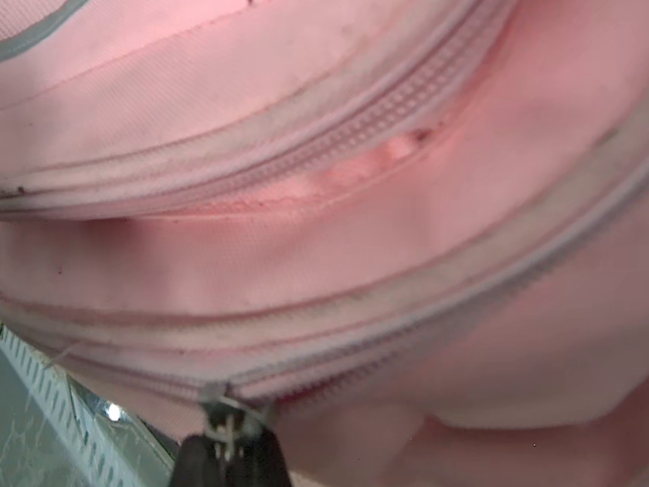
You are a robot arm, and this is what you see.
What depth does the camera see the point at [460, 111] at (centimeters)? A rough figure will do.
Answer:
The depth is 7 cm.
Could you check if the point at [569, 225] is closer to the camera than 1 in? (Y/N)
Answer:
N
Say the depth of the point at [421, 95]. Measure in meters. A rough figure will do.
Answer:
I'd say 0.07 m.
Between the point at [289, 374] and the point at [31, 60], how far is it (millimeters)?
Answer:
Straight line: 102 mm.
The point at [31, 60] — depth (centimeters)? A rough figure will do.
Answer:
Close to 12 cm.
